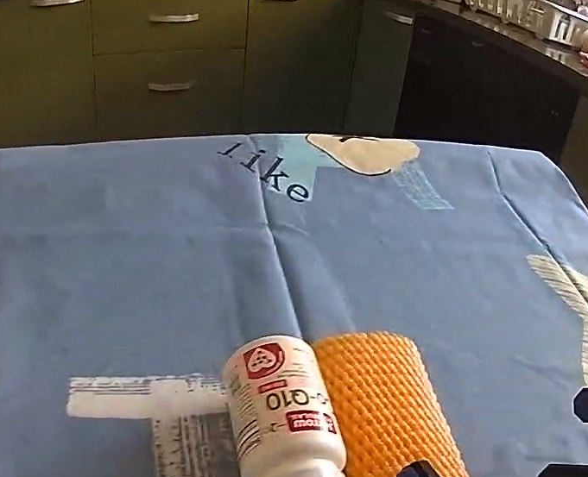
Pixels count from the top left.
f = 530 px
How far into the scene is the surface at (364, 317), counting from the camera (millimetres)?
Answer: Around 343 millimetres.
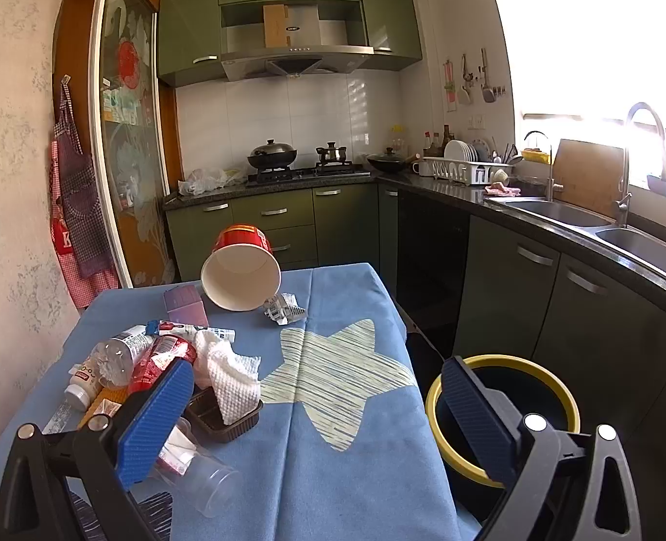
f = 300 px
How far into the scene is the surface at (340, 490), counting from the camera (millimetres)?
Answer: Around 210 millimetres.
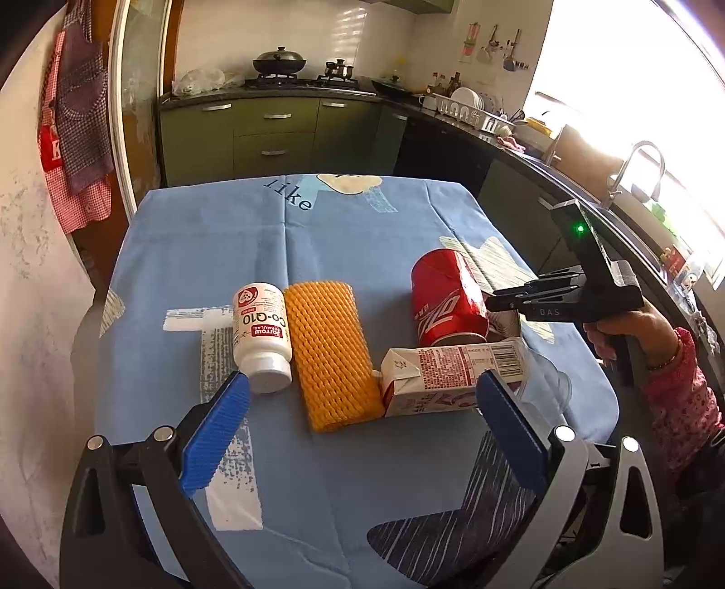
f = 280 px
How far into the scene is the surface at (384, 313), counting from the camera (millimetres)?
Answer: Around 291 millimetres.
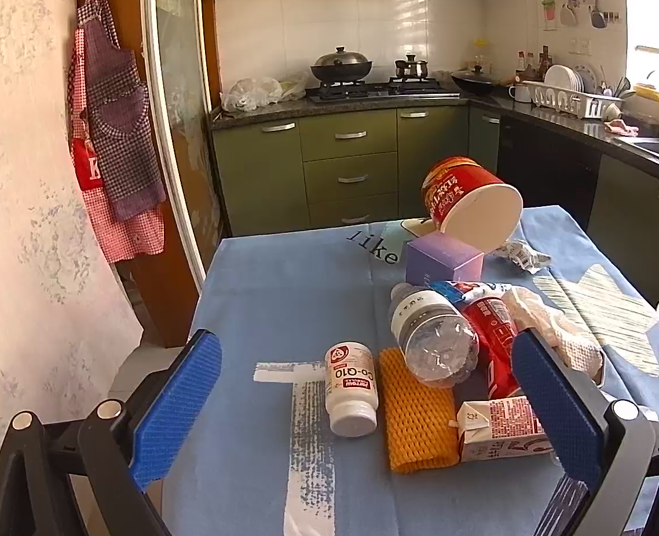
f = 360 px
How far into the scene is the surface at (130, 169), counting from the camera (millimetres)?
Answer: Around 941 millimetres.
